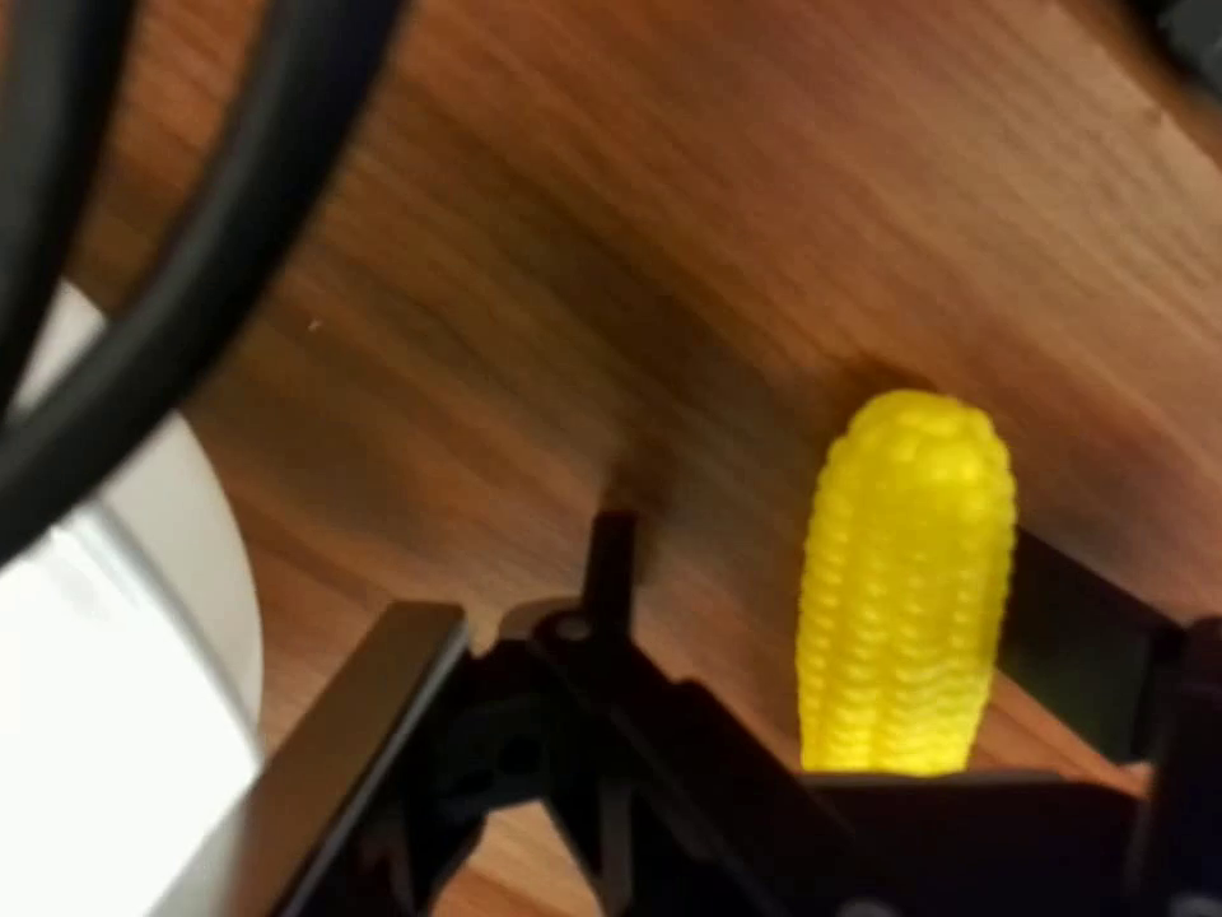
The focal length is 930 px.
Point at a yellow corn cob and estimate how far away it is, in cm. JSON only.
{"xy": [909, 545], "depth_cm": 14.3}
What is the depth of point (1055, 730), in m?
0.185
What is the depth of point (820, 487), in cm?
15.5
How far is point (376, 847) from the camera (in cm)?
9.1
